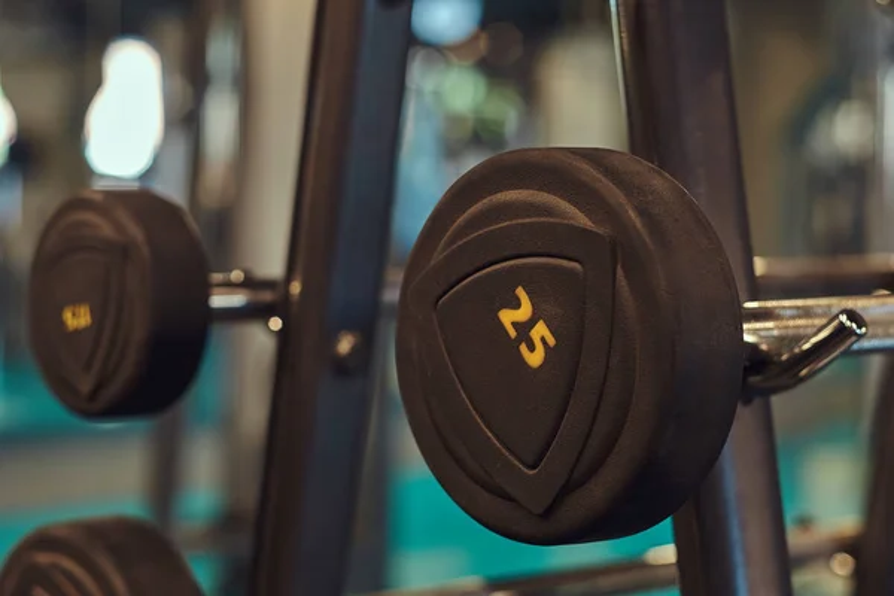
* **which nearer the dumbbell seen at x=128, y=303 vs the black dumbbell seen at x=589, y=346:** the black dumbbell
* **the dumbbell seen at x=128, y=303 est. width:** 13.3 cm
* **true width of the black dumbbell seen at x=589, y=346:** 15.8 cm
